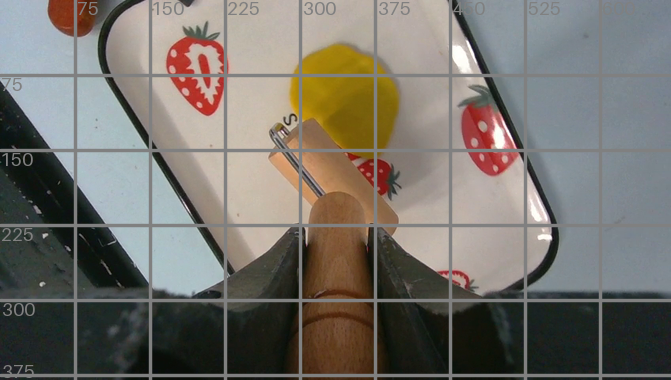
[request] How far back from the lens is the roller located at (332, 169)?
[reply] About 214 mm.
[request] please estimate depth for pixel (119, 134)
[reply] About 263 mm.
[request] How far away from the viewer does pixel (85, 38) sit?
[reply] About 253 mm.
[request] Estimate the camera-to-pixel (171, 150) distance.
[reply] About 266 mm.
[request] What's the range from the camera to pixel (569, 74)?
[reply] About 308 mm.
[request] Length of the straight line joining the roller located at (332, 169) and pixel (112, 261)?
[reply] About 200 mm.
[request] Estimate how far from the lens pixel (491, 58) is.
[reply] About 297 mm.
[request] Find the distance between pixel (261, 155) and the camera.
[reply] About 276 mm.
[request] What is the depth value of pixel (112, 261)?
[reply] About 272 mm.
